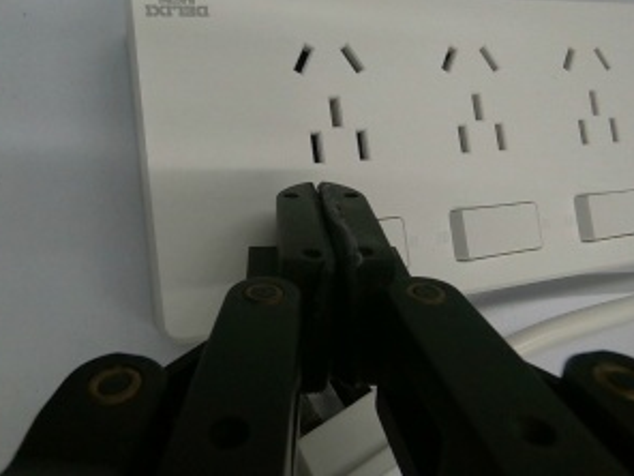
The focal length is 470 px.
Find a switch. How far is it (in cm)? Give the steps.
Pixel: (493, 230)
Edge pixels: (491, 206), (499, 254)
Apparent size = √((499 - 491)² + (254 - 206)²) = 49 px
True size ≈ 1.4 cm
Distance from the camera = focal length × true size / apparent size = 470 × 1.4 / 49 = 13.4 cm
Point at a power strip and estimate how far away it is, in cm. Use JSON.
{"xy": [525, 121], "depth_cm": 13.7}
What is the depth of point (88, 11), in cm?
13.2
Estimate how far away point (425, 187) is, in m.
0.126
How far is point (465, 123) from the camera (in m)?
0.132
